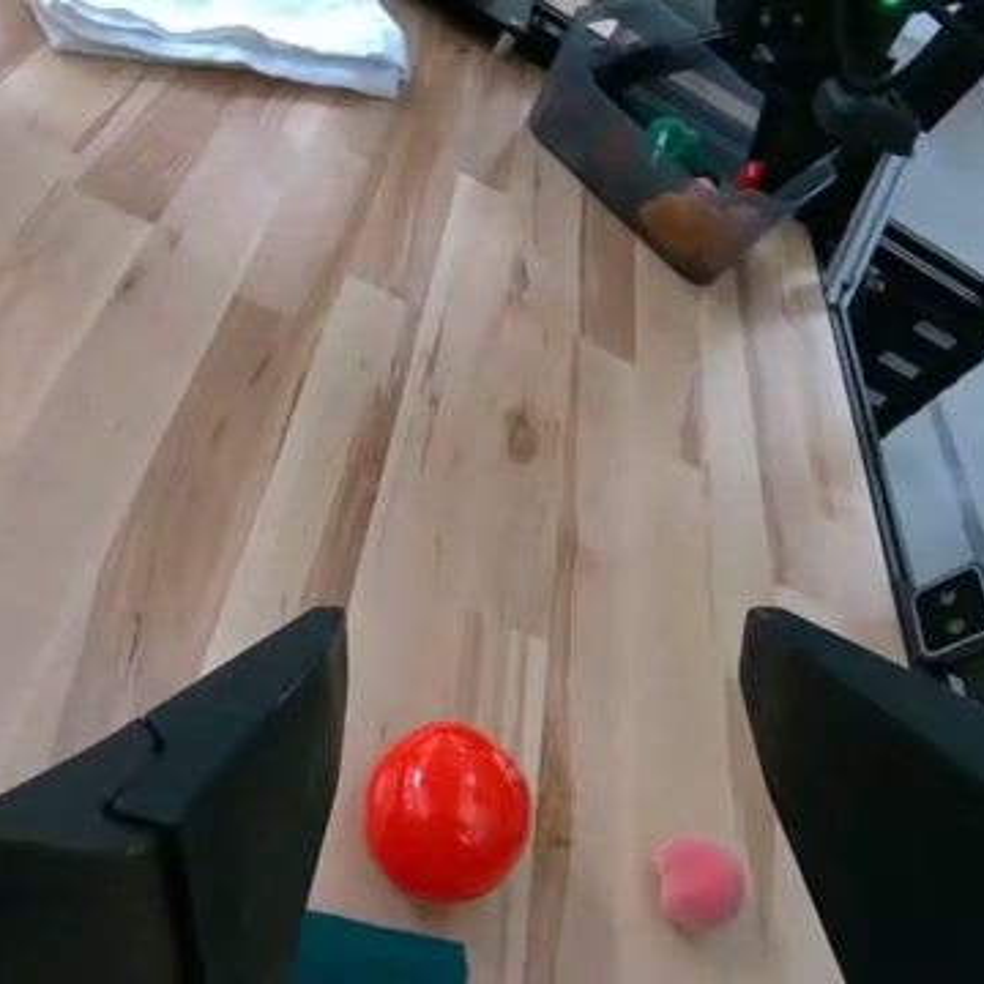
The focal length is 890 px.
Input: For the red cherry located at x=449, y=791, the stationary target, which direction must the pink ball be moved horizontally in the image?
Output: Left.
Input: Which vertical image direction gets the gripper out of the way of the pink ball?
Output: Up.
